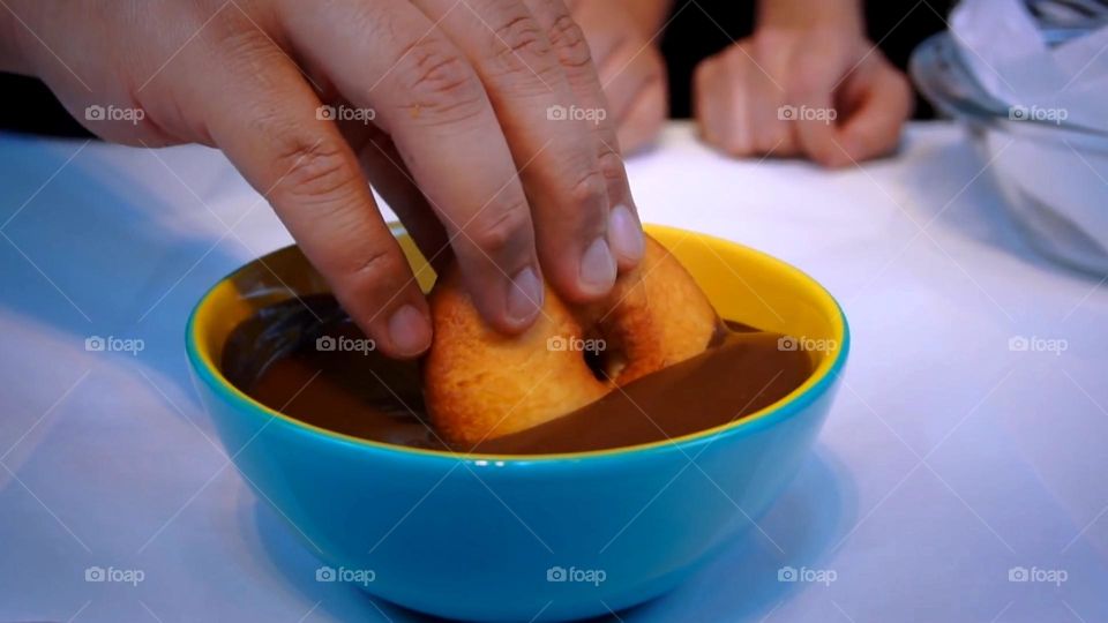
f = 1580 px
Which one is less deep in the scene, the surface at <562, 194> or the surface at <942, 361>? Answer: the surface at <562, 194>
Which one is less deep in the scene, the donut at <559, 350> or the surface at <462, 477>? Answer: the surface at <462, 477>
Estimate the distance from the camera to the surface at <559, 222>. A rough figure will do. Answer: ~37 cm
